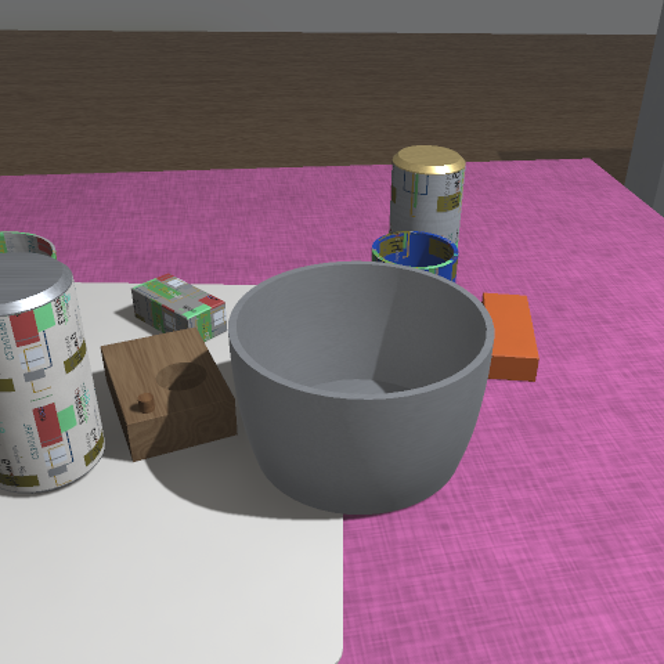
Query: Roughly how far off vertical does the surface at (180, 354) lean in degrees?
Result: 90 deg
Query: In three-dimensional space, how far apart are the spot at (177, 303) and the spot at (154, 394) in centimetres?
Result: 11.6cm
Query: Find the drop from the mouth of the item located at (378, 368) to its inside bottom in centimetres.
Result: 8.5cm
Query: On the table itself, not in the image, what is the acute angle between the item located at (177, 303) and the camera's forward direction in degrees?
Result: 48 deg
